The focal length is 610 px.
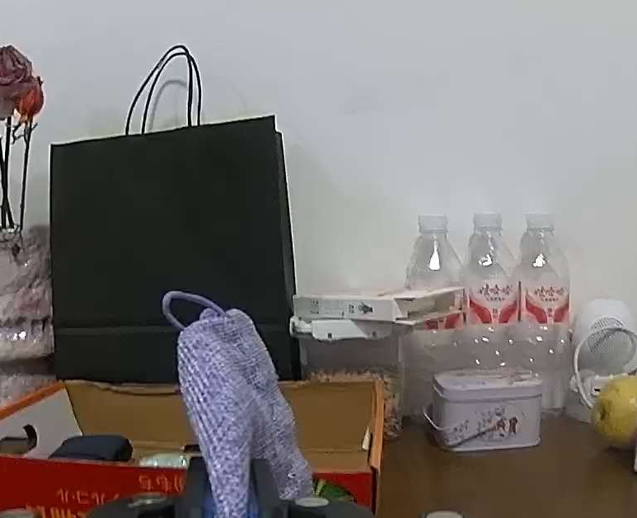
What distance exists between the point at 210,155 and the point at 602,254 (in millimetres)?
457

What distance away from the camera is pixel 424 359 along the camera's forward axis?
637mm

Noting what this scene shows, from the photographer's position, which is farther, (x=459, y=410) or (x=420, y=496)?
(x=459, y=410)

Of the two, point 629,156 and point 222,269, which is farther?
point 629,156

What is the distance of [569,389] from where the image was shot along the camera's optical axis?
646mm

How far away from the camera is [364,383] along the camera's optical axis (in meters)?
0.556

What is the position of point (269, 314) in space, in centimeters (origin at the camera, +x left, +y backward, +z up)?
(4.6, -57.8, -5.3)

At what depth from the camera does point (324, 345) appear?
59.4 cm

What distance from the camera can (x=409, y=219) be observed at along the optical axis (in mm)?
685

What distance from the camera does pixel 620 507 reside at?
1.311ft

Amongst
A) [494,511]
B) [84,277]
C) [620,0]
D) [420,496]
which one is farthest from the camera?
[620,0]

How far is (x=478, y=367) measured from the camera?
63.3 cm

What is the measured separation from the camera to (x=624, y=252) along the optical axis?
0.669 metres

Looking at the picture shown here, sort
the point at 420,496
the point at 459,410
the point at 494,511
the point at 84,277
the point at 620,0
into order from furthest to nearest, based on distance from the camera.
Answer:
the point at 620,0 → the point at 84,277 → the point at 459,410 → the point at 420,496 → the point at 494,511

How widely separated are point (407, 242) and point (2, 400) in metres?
0.490

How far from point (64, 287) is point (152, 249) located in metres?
0.107

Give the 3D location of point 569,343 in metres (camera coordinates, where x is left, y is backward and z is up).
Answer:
(-0.281, -0.635, -0.086)

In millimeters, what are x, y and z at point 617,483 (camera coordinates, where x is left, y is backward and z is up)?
(-256, -443, -176)

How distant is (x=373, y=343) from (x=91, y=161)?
340 millimetres

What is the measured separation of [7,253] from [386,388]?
417 mm

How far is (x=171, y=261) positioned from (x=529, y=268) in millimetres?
382

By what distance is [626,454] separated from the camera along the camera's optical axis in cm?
50.6

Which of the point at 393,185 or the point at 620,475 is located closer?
the point at 620,475
